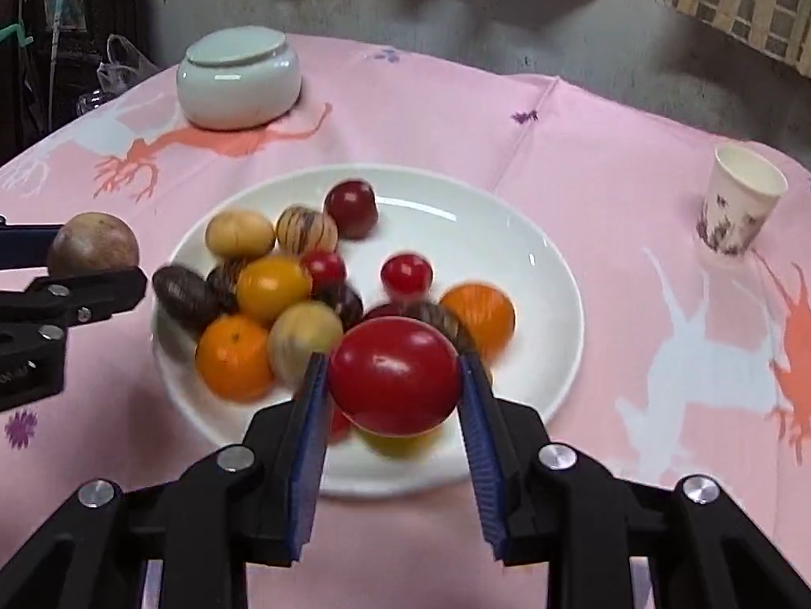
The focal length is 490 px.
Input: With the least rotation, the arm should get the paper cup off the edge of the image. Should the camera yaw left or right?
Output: left
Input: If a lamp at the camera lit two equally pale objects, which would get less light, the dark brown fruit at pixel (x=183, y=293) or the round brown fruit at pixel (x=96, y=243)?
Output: the dark brown fruit
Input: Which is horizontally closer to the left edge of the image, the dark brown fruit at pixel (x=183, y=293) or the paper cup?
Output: the dark brown fruit
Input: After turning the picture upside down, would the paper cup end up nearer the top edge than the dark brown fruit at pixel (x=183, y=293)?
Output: no
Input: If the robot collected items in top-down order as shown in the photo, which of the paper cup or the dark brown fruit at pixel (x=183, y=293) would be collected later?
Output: the dark brown fruit
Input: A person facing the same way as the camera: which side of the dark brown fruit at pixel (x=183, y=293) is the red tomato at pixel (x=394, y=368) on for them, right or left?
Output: right
